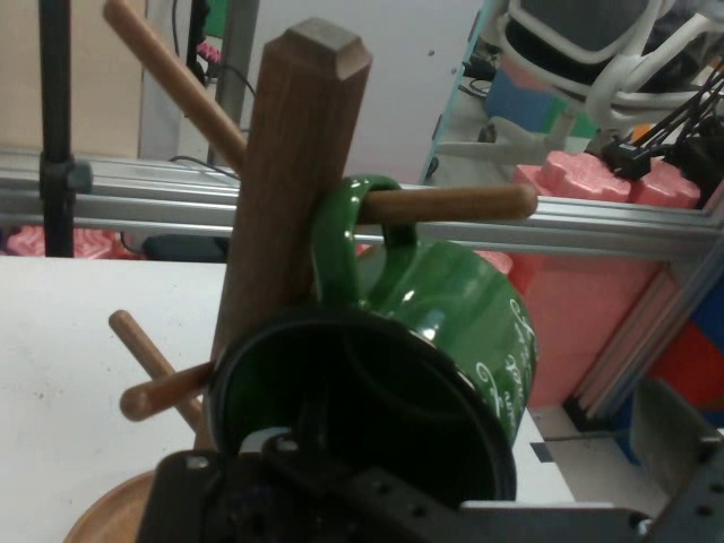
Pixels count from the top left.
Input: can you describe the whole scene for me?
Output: a green mug with a dark rim hangs by its handle from a wooden stand on a white tabletop, with black gripper parts in the foreground. behind it there's a metal rail, some big pink and red blocks, and a pale-framed chair.
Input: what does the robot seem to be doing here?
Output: it seems to be hanging a mug on a wooden rack or taking it off.
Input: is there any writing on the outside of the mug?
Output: yes, in white lettering
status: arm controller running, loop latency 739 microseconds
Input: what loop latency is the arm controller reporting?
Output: it's reporting a loop latency of 739 microseconds.
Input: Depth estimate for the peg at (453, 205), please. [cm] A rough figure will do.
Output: 18
